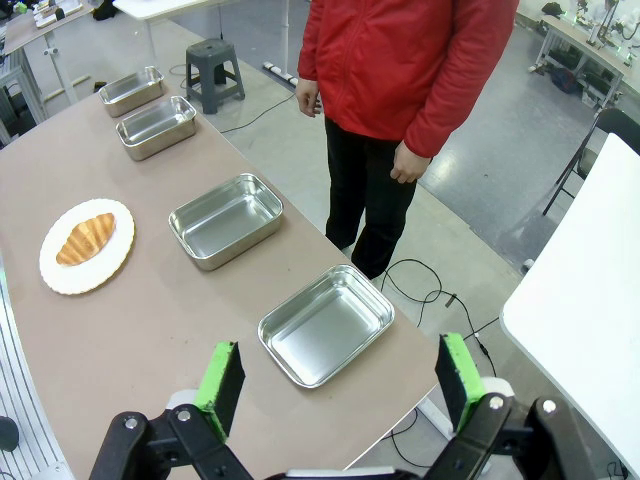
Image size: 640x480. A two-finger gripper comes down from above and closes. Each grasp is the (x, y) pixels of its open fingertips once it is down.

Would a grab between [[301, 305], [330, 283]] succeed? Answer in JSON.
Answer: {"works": false, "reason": "too_narrow"}

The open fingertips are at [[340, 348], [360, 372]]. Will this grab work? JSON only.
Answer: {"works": true}

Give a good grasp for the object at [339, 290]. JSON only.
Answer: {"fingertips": [[305, 280], [327, 309]]}

